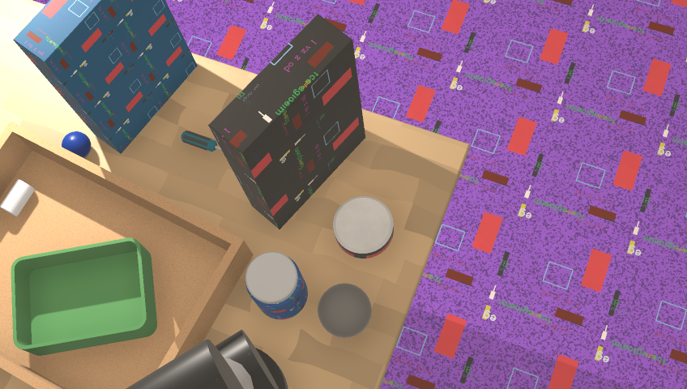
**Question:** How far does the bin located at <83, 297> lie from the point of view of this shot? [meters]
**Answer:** Approx. 1.26 m

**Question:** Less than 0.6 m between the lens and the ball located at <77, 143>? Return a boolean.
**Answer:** False

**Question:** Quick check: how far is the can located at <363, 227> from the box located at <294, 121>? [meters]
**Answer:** Approx. 0.23 m

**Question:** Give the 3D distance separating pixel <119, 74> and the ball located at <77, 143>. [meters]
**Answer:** Approx. 0.16 m

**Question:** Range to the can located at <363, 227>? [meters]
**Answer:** Approx. 1.24 m

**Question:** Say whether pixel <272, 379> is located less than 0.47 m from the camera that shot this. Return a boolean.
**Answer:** False

